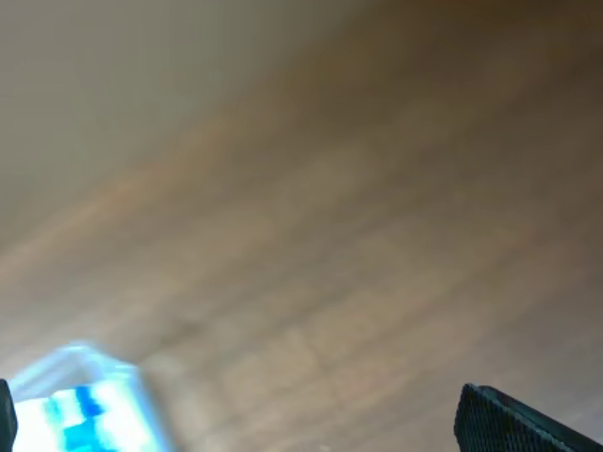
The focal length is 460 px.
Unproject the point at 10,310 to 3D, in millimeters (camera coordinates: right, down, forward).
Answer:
(-363, 105, 534)

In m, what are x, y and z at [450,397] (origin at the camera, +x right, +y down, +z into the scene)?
(0.133, 0.156, 0.432)

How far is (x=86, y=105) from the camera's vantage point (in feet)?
1.49

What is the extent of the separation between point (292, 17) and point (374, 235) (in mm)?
261

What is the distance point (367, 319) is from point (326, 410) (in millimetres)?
97

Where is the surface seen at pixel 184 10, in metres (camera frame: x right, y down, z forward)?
(-0.113, -0.207, 0.433)

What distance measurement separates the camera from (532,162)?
502 millimetres

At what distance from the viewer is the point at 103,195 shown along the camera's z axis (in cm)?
56.9

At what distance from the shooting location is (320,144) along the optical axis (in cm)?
54.8

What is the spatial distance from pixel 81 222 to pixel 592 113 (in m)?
0.59

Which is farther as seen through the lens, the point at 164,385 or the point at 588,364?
the point at 164,385

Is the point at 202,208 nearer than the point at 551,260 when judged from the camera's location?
No

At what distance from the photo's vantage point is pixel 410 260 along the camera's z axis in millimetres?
483

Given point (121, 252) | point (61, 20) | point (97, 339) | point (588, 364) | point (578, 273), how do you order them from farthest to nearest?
point (121, 252)
point (97, 339)
point (578, 273)
point (588, 364)
point (61, 20)

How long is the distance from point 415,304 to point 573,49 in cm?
33.6

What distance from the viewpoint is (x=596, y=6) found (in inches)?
21.91

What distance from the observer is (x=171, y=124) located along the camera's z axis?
55.0 cm

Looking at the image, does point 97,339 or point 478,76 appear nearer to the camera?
point 97,339

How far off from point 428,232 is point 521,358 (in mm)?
143

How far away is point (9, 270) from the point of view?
554 millimetres

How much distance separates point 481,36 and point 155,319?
19.60 inches

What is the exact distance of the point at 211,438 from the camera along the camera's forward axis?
44.8 cm

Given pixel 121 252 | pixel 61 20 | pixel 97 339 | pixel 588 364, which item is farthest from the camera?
pixel 121 252
